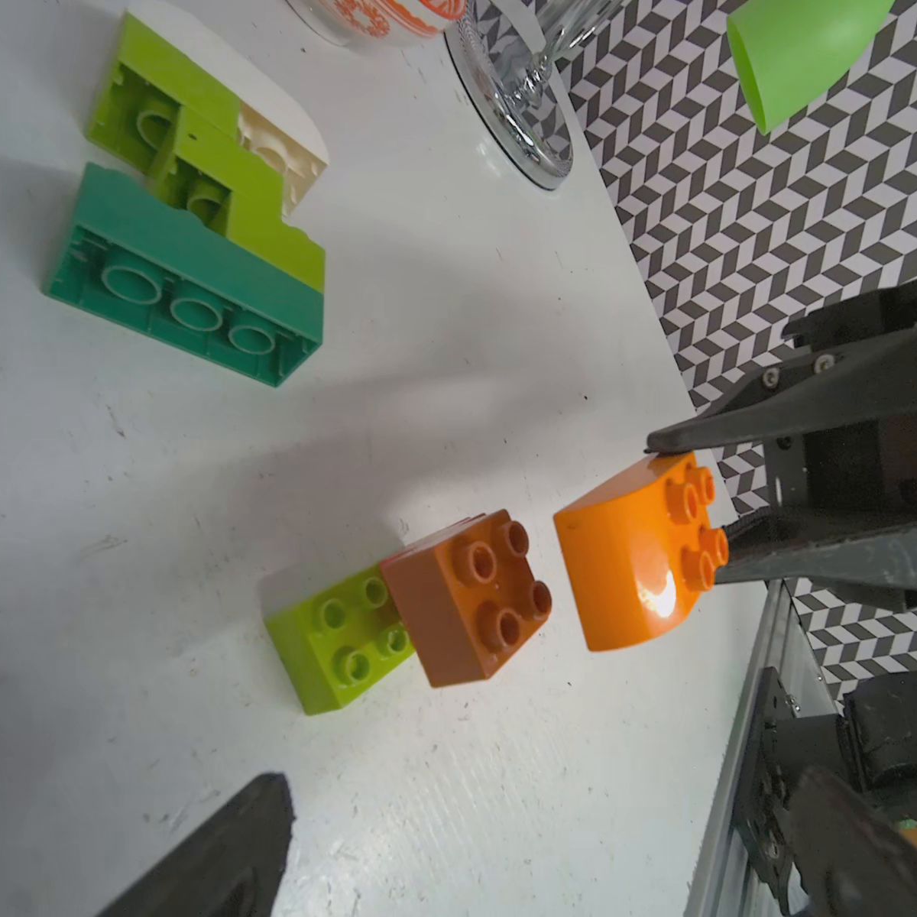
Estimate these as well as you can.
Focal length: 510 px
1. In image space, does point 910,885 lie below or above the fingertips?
Below.
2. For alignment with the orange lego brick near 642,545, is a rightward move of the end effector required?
Yes.
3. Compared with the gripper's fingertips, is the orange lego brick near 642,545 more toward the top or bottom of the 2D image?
Top.
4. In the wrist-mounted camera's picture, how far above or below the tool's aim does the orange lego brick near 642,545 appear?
Up: 2.6 centimetres.
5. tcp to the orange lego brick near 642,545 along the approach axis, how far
3.6 centimetres.
